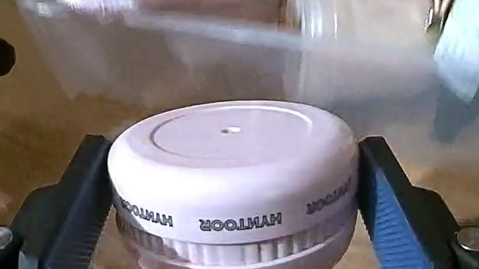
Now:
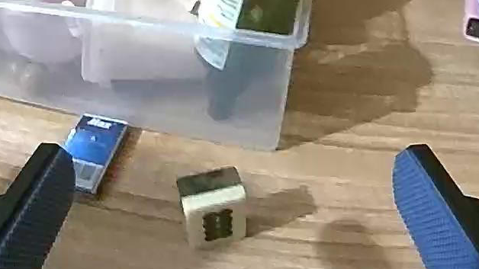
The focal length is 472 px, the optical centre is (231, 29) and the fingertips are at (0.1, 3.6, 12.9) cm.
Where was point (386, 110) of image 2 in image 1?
out of view
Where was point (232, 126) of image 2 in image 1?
[457, 152]
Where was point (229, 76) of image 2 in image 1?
[471, 104]
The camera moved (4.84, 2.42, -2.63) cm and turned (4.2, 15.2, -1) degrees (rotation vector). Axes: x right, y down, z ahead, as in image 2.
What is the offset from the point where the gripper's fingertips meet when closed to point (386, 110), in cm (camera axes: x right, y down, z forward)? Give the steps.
Same point in image 1: out of view, so can't triangulate
Estimated depth ≈ 25.3 cm
Right of the camera ≈ 8.7 cm
Down from the camera ≈ 4.6 cm
Offset = (right, down, depth) − fingertips = (8.7, 4.6, 25.3) − (0.1, 3.6, 12.9) = (8.6, 1.0, 12.4) cm
Between the fingers? no
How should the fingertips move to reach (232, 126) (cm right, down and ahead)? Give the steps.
Same point in image 1: (457, 152)
Lens distortion: too large to triangulate
Estimated depth ≈ 22.7 cm
Right of the camera = (x − centre x) × depth / focal length = (232 − 231) × 22.7 / 472 = 0.0 cm
Down from the camera = (y − centre y) × depth / focal length = (126 − 29) × 22.7 / 472 = 4.7 cm
Offset = (right, down, depth) − fingertips = (0.0, 4.7, 22.7) − (0.1, 3.6, 12.9) = (-0.1, 1.1, 9.8) cm
Between the fingers? no
